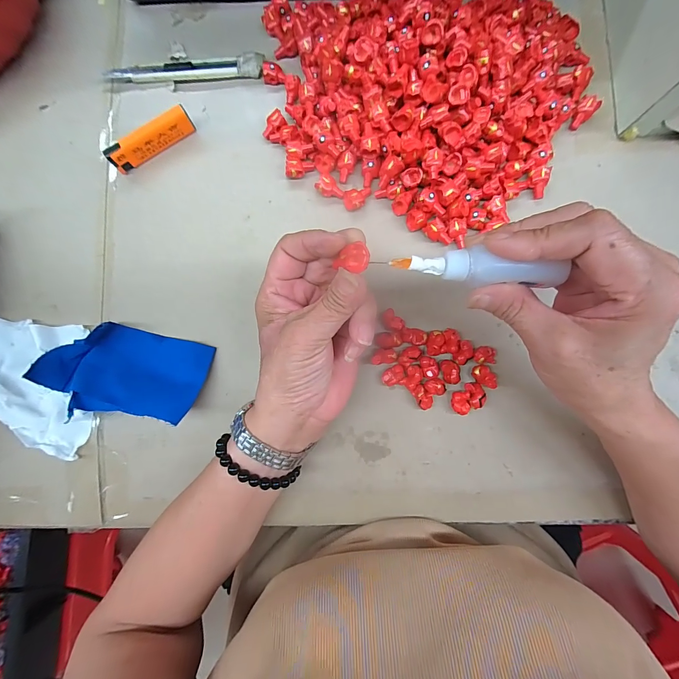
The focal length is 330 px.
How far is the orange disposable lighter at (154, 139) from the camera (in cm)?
29.5
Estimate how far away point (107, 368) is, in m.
0.259
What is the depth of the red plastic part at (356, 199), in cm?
28.8
